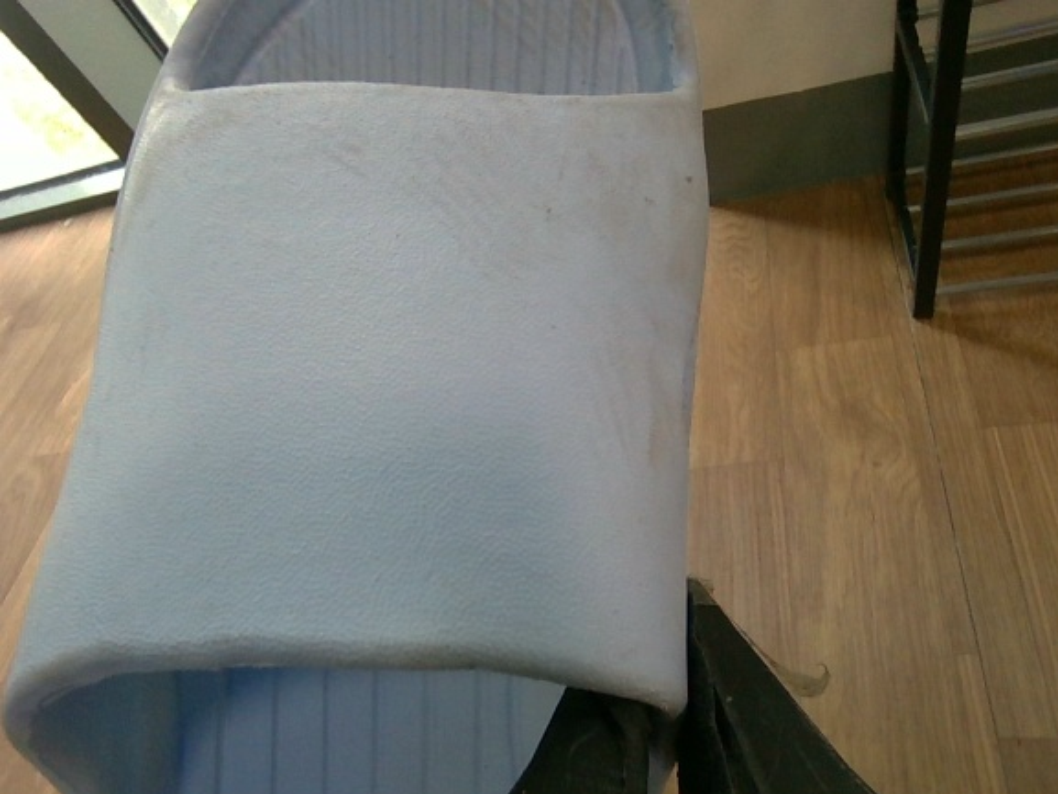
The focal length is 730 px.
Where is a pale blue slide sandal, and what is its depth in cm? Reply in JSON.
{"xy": [402, 402], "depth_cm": 7.3}
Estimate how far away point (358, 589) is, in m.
0.067
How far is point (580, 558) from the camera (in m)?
0.073
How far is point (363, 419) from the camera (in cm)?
7.2
